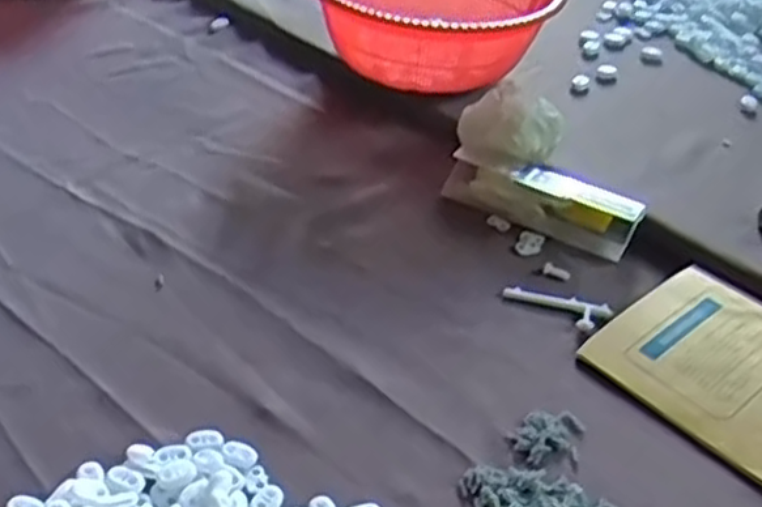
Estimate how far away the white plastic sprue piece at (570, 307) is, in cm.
62.9
